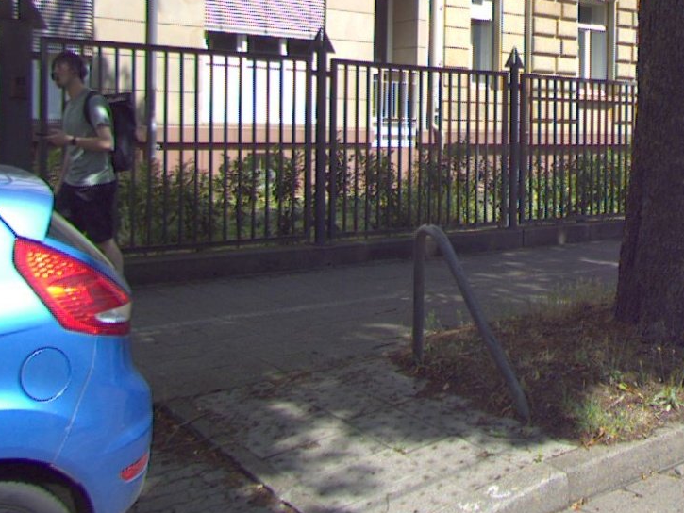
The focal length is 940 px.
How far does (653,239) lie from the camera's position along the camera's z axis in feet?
18.5

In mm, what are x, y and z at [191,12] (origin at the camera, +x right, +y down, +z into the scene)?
(-2230, -3541, 14459)

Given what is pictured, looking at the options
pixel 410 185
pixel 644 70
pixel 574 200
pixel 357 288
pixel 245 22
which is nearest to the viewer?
pixel 644 70

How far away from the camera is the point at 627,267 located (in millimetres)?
5900

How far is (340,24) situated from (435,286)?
29.2 feet

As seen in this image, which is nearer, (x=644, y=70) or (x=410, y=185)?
(x=644, y=70)

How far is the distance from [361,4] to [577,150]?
6231 millimetres

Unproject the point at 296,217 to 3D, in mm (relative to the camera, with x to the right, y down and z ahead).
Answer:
(-430, -382, 9640)

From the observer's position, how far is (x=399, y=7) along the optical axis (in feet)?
56.1

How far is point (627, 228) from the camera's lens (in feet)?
19.3

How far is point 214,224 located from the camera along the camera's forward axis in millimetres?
9250

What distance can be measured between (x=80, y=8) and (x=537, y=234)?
7.27 meters

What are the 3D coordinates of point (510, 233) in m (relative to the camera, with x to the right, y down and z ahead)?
(1.90, -0.23, 10.44)

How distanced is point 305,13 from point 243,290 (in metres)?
8.67

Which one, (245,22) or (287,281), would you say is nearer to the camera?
(287,281)

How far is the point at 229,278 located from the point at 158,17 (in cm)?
704

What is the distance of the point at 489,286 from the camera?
807 centimetres

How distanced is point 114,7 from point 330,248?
258 inches

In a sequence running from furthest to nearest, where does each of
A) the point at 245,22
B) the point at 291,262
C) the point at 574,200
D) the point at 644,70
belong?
the point at 245,22 → the point at 574,200 → the point at 291,262 → the point at 644,70

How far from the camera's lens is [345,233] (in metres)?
9.46

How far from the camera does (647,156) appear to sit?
5649 millimetres

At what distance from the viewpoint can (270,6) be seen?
15210 mm

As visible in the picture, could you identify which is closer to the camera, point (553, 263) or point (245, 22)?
point (553, 263)
